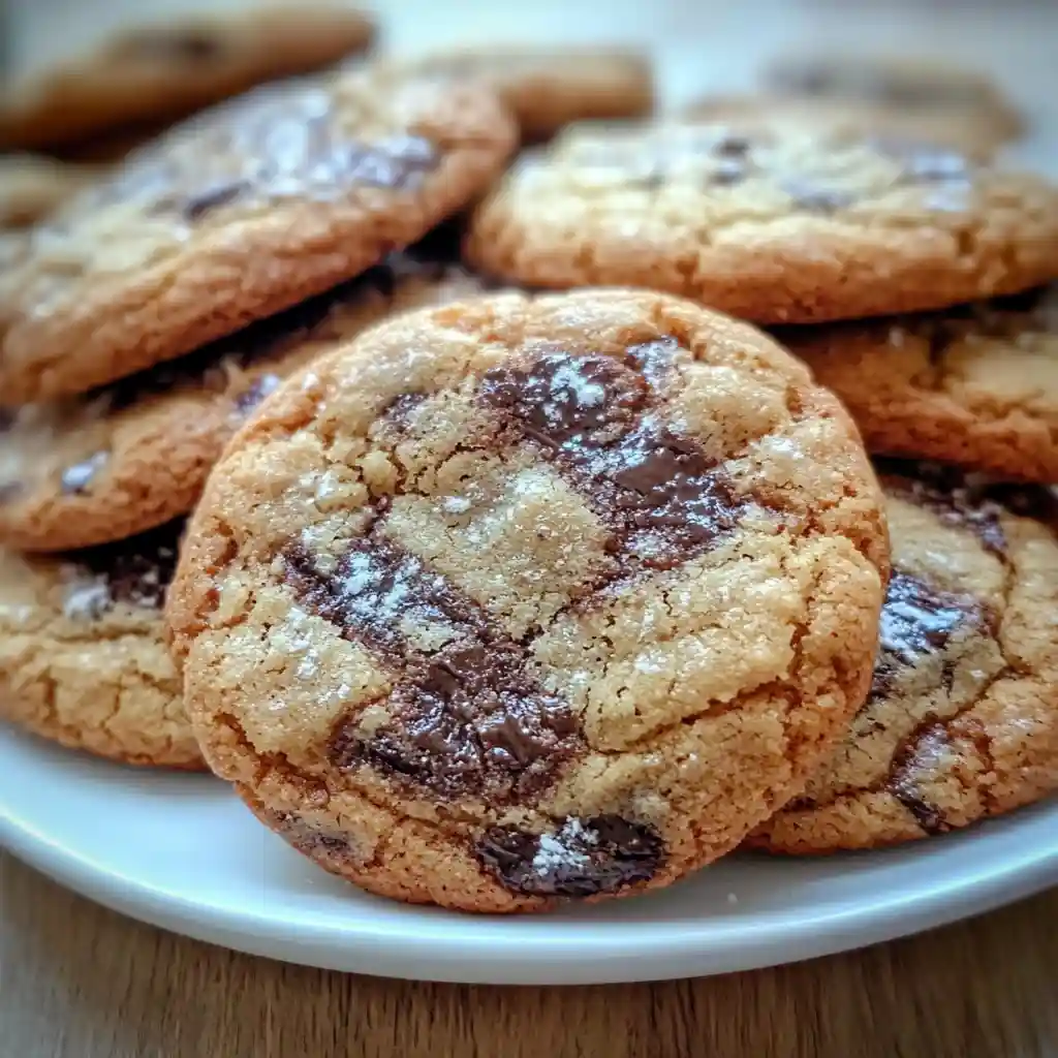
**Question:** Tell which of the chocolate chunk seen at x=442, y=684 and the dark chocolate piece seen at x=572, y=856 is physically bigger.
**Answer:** The chocolate chunk.

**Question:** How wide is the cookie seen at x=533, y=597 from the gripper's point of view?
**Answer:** 3.5 inches.

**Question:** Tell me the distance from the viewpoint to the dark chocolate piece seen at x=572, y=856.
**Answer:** 7.9 inches.

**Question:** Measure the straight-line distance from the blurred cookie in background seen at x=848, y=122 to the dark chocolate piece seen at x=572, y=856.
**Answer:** 5.9 inches.

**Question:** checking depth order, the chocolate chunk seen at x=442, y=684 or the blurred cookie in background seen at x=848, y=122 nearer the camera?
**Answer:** The chocolate chunk.

